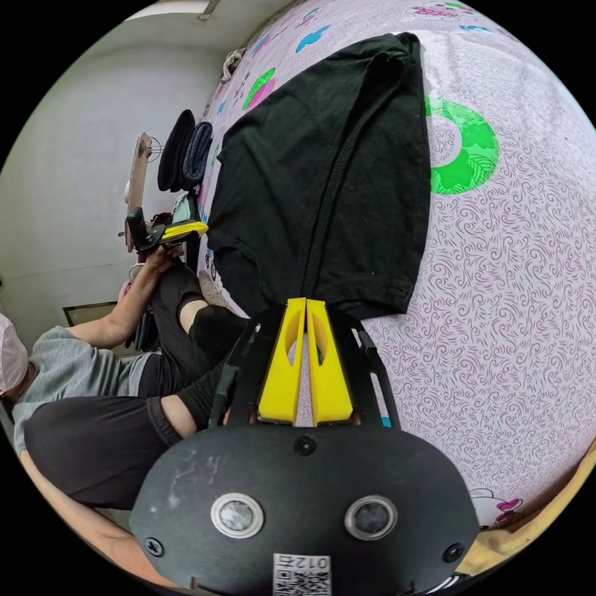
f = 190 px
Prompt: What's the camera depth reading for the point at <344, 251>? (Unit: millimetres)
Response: Approximately 256 mm.

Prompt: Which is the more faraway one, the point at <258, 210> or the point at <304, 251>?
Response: The point at <258, 210>.

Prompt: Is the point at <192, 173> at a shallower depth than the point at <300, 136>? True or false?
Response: False.

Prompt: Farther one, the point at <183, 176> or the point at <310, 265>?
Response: The point at <183, 176>.

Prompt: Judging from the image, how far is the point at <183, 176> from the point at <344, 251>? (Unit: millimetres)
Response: Approximately 1356 mm.

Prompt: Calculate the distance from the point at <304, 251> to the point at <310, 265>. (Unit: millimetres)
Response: Approximately 29 mm.

